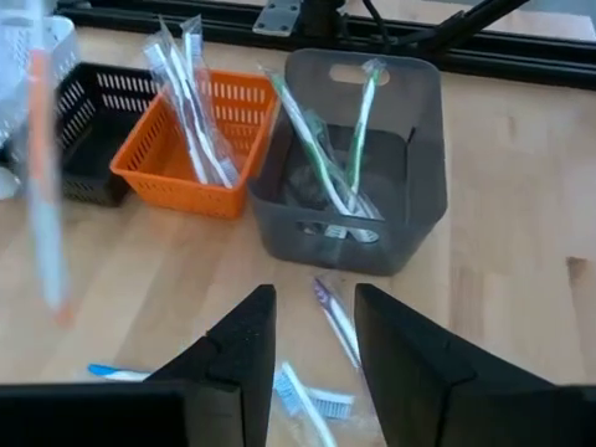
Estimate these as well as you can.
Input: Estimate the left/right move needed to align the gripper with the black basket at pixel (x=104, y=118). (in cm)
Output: 20.1 to the left
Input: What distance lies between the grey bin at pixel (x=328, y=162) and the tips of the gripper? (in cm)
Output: 23.8
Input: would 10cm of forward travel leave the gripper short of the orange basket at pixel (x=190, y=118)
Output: yep
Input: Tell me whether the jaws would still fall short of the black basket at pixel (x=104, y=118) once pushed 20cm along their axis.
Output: yep
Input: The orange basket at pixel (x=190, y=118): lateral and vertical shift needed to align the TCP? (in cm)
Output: 8.9 to the left, 2.4 up
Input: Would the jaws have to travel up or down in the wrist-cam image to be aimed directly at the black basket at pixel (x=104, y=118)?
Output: up
